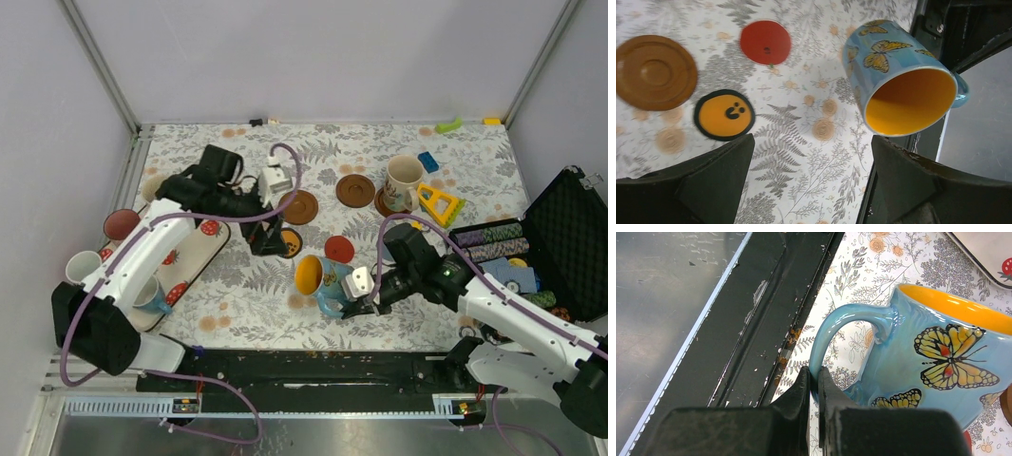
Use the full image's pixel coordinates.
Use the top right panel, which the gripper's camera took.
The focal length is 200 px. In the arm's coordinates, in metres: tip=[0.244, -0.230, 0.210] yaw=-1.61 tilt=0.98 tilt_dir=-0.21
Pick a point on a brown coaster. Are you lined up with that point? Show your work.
Brown coaster: at (654, 72)
Going straight down, the gripper lands at: (784, 135)
Error right in the picture ≈ -0.191 m
Error up in the picture ≈ 0.090 m
Picture right, in the arm's axes = (cos(yaw), sin(yaw)) = (cos(-1.61), sin(-1.61)) = (-0.039, -0.999)
Picture up, in the arm's axes = (-sin(yaw), cos(yaw)) = (0.999, -0.039)
Move = error right · picture right + error up · picture up = -0.191 · (-0.039, -0.999) + 0.090 · (0.999, -0.039) = (0.097, 0.187) m
New position = tip + move = (0.244, -0.230) + (0.097, 0.187) = (0.341, -0.043) m
Distance to move = √(0.097² + 0.187²) = 0.211 m
Lined up (within 0.02 m)? 0.211 ≥ 0.02, so no
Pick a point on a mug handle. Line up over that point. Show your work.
Mug handle: at (962, 89)
Going straight down, the gripper lands at: (784, 135)
Error right in the picture ≈ 0.169 m
Error up in the picture ≈ 0.051 m
Picture right, in the arm's axes = (cos(yaw), sin(yaw)) = (cos(-1.61), sin(-1.61)) = (-0.039, -0.999)
Picture up, in the arm's axes = (-sin(yaw), cos(yaw)) = (0.999, -0.039)
Move = error right · picture right + error up · picture up = 0.169 · (-0.039, -0.999) + 0.051 · (0.999, -0.039) = (0.044, -0.171) m
New position = tip + move = (0.244, -0.230) + (0.044, -0.171) = (0.288, -0.401) m
Distance to move = √(0.044² + (-0.171)²) = 0.177 m
Lined up before moving (within 0.02 m)? 0.177 ≥ 0.02, so no
